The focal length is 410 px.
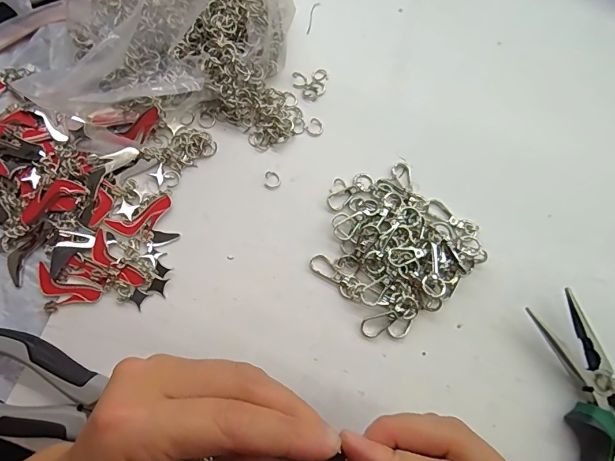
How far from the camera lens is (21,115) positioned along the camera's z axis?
0.28m

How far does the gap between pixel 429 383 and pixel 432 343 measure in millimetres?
25

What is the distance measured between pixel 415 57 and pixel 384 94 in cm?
4.6

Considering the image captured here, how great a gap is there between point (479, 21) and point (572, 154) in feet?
0.45

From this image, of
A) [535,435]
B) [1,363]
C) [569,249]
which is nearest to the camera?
[1,363]

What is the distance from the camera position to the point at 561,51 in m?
0.36

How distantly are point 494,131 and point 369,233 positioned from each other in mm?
131

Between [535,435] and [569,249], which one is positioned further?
[569,249]

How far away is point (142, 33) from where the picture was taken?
28.3 cm

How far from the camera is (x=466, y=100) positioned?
337 mm

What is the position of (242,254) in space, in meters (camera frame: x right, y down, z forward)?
(-0.046, 0.017, 0.283)

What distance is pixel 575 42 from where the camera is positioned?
0.36 meters

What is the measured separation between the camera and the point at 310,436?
6.18 inches

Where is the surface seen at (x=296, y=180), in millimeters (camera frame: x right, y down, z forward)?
(-9, -37, 303)

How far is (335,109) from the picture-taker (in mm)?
323

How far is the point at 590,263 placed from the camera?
1.031ft

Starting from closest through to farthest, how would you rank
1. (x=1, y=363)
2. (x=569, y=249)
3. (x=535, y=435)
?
1. (x=1, y=363)
2. (x=535, y=435)
3. (x=569, y=249)

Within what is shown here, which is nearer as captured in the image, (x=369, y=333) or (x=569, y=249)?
(x=369, y=333)

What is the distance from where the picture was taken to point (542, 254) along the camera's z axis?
12.21 inches

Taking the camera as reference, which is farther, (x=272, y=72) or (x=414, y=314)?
(x=272, y=72)

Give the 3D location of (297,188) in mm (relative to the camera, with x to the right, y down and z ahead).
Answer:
(-9, -31, 301)

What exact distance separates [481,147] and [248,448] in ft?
0.89

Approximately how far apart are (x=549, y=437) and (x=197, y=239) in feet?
0.85
